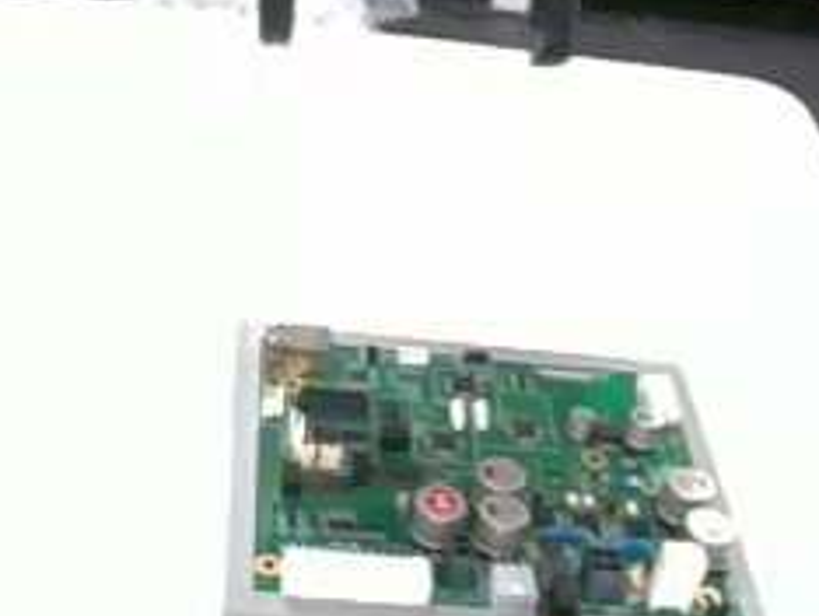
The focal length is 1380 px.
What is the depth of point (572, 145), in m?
1.086
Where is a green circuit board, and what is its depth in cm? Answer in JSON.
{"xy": [358, 449], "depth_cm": 54.0}
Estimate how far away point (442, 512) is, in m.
0.513
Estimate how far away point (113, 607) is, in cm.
66.5
